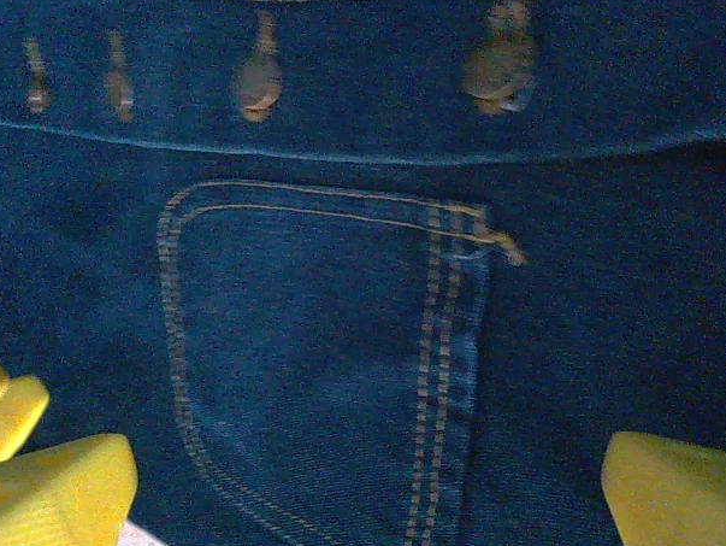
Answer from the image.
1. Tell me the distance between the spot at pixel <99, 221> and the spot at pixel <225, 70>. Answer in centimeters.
My estimate is 10.0 centimeters.
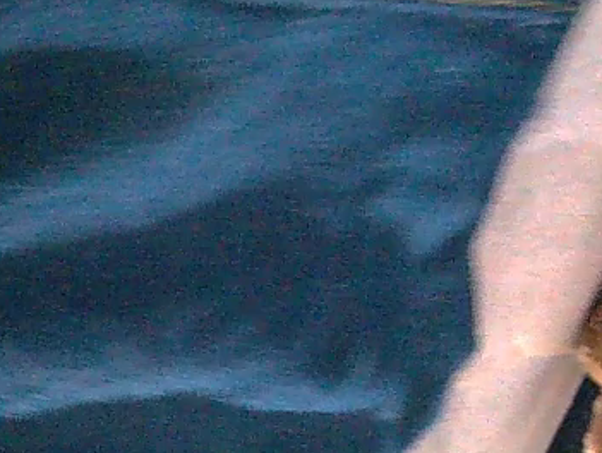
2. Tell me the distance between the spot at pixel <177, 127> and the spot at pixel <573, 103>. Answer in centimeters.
My estimate is 28.2 centimeters.
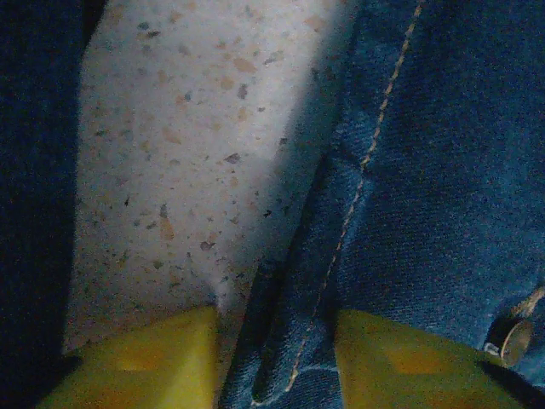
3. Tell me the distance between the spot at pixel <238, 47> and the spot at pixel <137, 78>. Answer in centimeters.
My estimate is 2.3 centimeters.
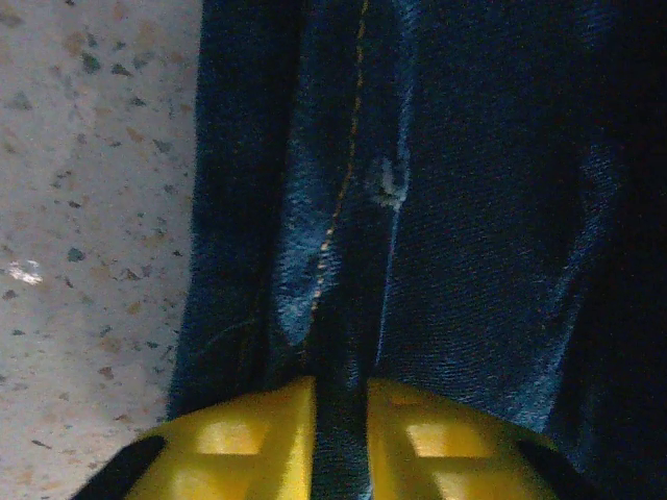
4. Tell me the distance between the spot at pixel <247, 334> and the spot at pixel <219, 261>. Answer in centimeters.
My estimate is 1.6 centimeters.
